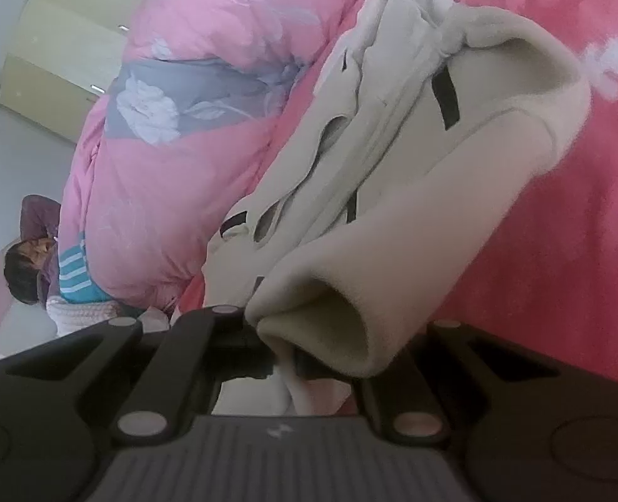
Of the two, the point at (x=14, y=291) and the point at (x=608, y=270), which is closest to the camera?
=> The point at (x=608, y=270)
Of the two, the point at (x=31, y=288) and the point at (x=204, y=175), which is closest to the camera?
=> The point at (x=204, y=175)
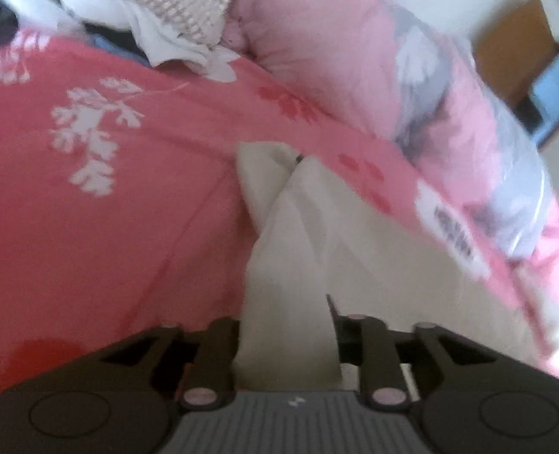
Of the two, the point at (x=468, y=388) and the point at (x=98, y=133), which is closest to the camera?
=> The point at (x=468, y=388)
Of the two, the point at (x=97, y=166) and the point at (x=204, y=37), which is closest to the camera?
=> The point at (x=97, y=166)
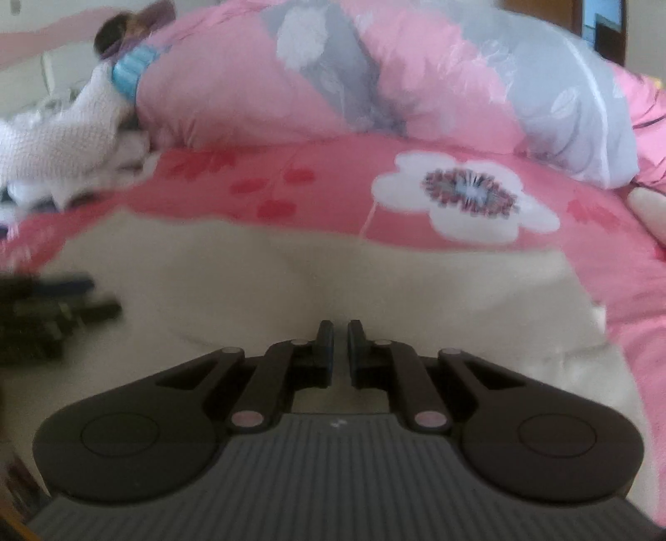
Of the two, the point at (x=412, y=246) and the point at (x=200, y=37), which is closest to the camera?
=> The point at (x=412, y=246)
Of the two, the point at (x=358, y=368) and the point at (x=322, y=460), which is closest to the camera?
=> The point at (x=322, y=460)
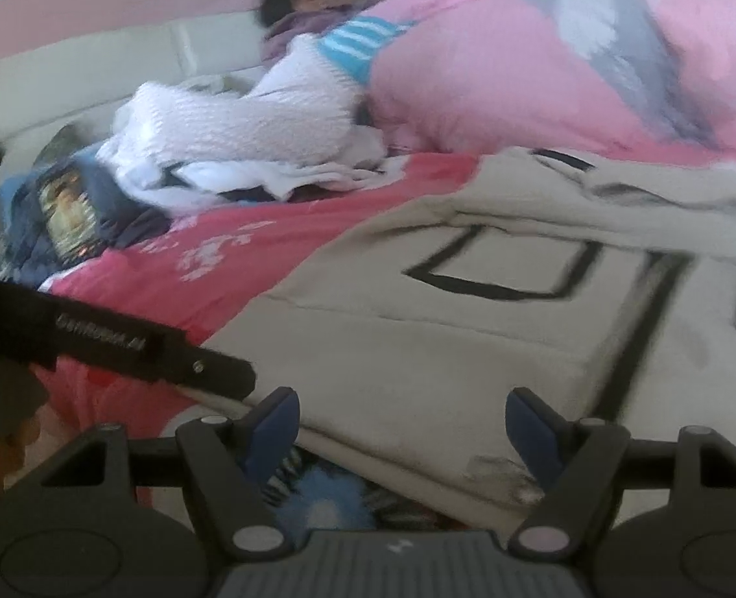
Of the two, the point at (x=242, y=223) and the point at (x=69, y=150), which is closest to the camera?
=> The point at (x=242, y=223)
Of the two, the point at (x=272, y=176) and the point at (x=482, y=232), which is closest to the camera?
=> The point at (x=482, y=232)
